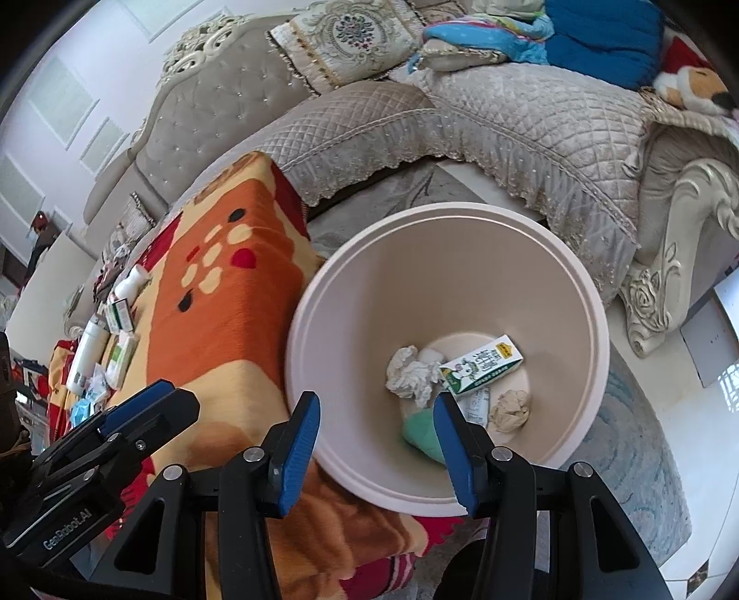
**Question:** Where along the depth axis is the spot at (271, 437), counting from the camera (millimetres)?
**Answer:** 88

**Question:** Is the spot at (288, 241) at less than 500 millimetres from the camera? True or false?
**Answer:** true

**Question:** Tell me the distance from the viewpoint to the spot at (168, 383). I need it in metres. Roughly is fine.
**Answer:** 0.15

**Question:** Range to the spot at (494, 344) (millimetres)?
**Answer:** 382

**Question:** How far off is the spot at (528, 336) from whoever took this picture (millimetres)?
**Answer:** 339

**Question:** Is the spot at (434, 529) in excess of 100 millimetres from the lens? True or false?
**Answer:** true

